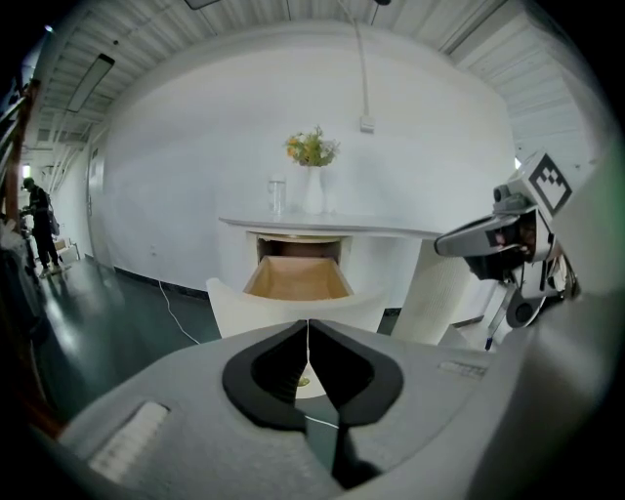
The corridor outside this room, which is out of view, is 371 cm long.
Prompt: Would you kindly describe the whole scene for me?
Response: A gripper with black fingers is in front of a pale table set against a white wall, with an open drawer and some flowers on top. Another robotic-looking device with a patterned marker is on the right. A person in dark clothes stands in the background on the left, on a dark, shiny floor.

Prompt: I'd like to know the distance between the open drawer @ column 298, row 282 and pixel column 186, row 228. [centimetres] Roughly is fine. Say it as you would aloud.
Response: one hundred three centimetres

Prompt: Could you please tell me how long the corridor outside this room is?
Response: 371 cm long

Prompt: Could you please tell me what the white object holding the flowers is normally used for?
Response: Displaying flowers

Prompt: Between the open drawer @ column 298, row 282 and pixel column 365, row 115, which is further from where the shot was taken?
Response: pixel column 365, row 115

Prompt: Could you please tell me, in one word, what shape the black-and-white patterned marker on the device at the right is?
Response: Square

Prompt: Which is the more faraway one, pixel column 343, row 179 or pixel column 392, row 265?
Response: pixel column 392, row 265

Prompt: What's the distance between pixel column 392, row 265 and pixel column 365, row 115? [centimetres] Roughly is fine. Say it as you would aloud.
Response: ninety-nine centimetres

